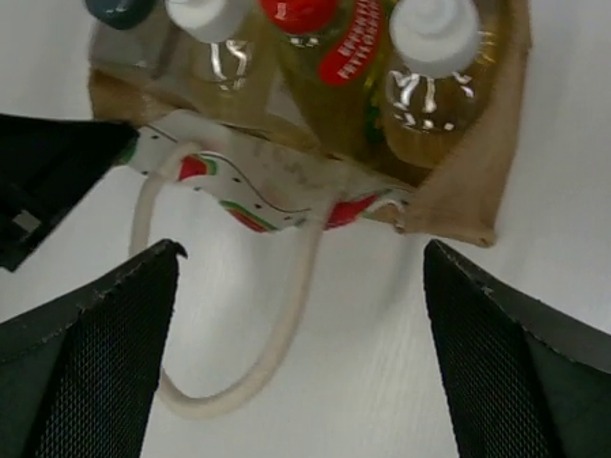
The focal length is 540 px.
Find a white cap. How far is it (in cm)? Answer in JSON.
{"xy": [434, 22], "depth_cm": 18.9}
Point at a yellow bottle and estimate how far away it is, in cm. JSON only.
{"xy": [328, 12], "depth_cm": 20.2}
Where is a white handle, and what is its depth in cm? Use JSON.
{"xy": [286, 328], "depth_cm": 28.4}
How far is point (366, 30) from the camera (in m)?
0.219
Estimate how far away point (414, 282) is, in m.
0.358
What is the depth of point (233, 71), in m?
0.251
